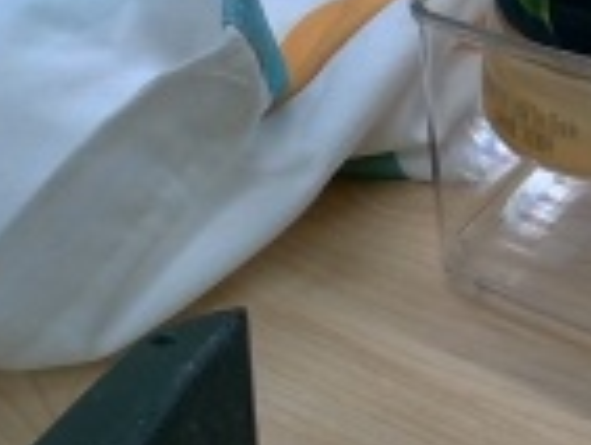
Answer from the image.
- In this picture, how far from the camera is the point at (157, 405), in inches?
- Roughly 3 in
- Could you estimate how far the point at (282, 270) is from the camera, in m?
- Roughly 0.26 m
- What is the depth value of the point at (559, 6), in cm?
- Roughly 18 cm
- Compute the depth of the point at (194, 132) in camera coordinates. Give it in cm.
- Roughly 22 cm
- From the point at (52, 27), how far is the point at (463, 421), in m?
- Roughly 0.18 m
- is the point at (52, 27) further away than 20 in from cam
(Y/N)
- N
